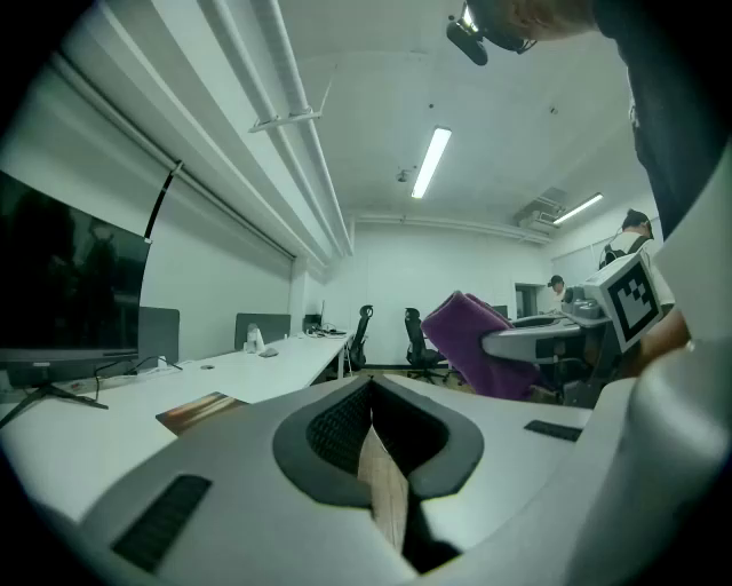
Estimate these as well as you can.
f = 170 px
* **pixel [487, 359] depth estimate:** 0.164 meters
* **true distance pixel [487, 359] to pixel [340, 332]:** 2.349 meters
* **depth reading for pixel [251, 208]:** 1.120 meters
